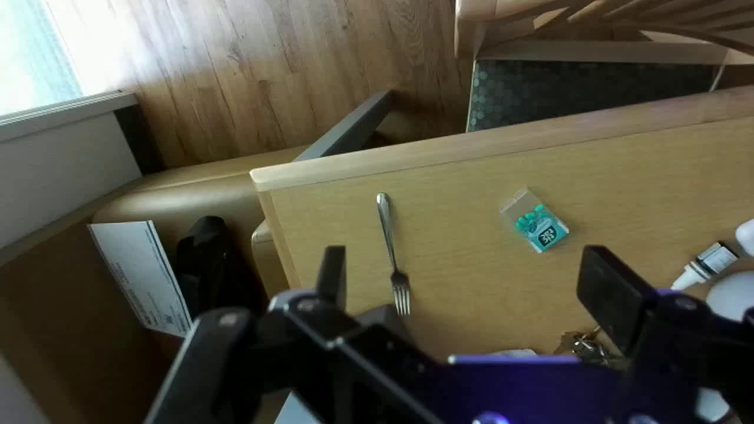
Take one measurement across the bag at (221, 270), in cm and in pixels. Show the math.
Actual size ≈ 13.0 cm
Edges: (181, 288), (244, 261)
Size in pixels = sqrt((244 - 181)^2 + (288 - 261)^2) = 69 px
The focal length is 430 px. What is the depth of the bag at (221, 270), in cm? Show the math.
Distance = focal length * actual size / size in pixels = 430 * 13.0 / 69 = 81.0 cm
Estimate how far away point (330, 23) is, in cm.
112.1
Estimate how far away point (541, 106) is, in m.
0.778
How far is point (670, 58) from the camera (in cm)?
71.5
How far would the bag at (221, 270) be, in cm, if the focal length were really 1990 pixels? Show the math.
Distance = focal length * actual size / size in pixels = 1990 * 13.0 / 69 = 374.9 cm
